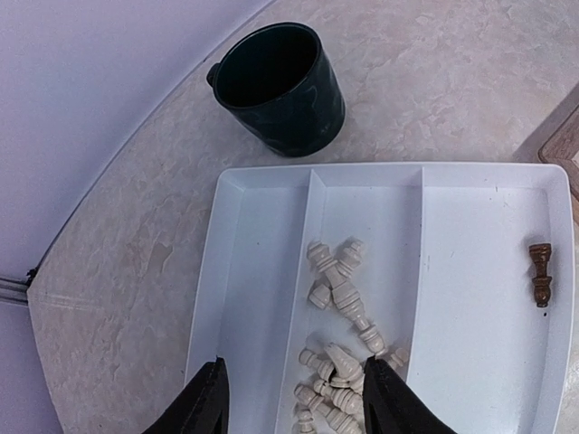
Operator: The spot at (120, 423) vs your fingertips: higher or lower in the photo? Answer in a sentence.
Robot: In the photo, the spot at (120, 423) appears lower than the fingertips.
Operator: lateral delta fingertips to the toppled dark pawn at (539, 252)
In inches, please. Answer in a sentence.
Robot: I need to move sideways to line up with the toppled dark pawn at (539, 252), and the move is 6 in to the right.
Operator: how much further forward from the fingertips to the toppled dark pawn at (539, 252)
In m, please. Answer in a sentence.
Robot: Measured along the approach axis, the fingertips are short of the toppled dark pawn at (539, 252) by 0.08 m.
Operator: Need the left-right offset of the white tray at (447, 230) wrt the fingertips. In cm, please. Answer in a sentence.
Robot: Measured sideways from the fingers, the position of the white tray at (447, 230) is 11 cm to the right.
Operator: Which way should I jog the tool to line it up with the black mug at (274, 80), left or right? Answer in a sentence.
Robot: To line up with the black mug at (274, 80), the gripper must shift left.
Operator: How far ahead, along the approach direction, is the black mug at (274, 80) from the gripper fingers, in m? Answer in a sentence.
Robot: Depth-wise, along the approach, the black mug at (274, 80) lies in front of the fingers by 0.23 m.
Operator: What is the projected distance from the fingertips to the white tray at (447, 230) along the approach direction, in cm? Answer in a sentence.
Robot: Projected onto the approach axis, the distance from the fingertips to the white tray at (447, 230) comes to 12 cm.
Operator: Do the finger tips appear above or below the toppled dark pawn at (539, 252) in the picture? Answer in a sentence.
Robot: The finger tips appear below the toppled dark pawn at (539, 252) in the picture.
